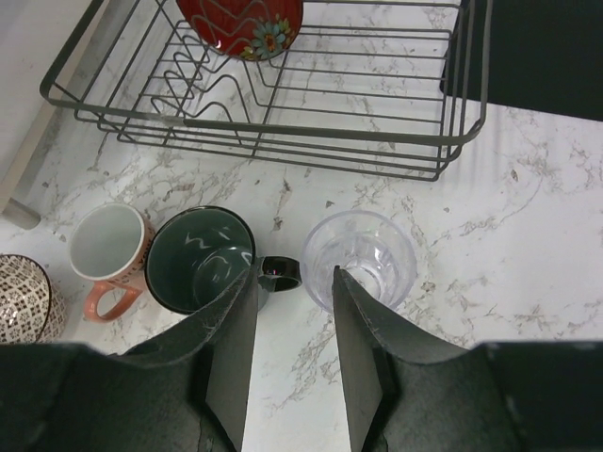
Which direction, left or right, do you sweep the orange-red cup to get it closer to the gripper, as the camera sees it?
right
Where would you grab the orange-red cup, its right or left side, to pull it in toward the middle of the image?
right
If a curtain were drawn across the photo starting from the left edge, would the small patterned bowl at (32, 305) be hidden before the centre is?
yes
